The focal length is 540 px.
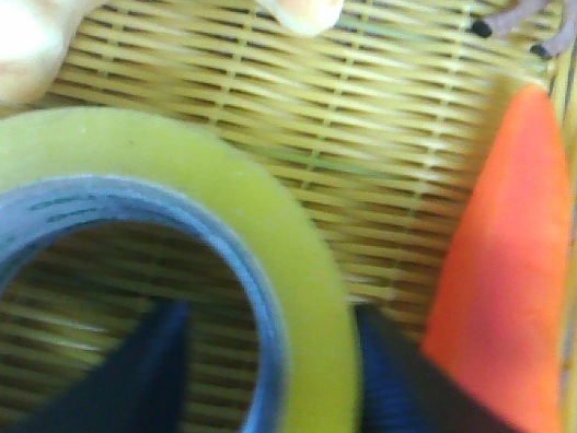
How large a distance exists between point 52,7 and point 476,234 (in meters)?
0.128

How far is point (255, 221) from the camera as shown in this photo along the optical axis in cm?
10.2

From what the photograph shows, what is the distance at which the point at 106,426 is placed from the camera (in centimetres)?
6.8

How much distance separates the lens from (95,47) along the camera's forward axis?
0.535 ft

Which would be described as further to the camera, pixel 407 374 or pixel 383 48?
pixel 383 48

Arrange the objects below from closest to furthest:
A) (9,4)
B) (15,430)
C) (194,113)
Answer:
(15,430)
(9,4)
(194,113)

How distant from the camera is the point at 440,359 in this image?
0.455 ft

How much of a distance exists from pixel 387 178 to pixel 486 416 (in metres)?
0.103

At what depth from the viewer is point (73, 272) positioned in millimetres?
154

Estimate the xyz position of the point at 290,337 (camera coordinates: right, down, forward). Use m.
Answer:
(0.000, 0.022, 0.100)

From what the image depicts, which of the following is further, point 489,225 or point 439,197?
point 439,197

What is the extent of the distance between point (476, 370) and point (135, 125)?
0.097 metres

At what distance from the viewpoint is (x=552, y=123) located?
0.159 metres

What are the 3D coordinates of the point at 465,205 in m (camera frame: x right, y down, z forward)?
(0.055, -0.004, 0.170)

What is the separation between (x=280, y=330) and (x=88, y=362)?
0.078 metres

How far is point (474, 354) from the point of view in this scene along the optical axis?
0.438ft

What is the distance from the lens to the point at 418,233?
0.554 ft

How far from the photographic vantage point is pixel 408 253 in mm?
166

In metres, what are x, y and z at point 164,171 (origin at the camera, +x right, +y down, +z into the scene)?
(-0.024, -0.009, 0.102)

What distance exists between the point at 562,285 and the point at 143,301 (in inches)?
4.46

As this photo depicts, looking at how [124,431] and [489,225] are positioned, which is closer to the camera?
[124,431]

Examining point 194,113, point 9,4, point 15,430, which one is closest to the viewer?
point 15,430

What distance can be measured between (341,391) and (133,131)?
62mm
